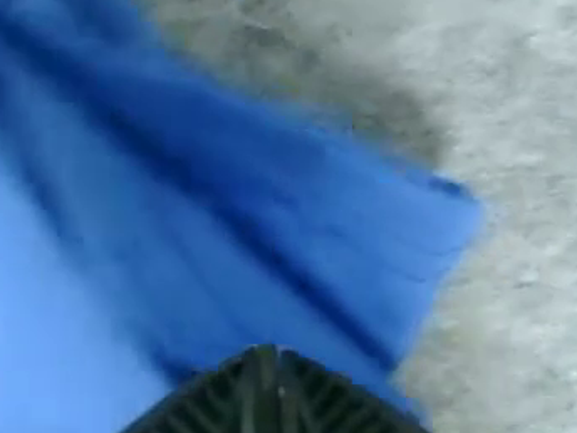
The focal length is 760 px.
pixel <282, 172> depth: 6 inches.
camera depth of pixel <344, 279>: 6 inches.
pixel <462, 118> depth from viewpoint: 7 inches.
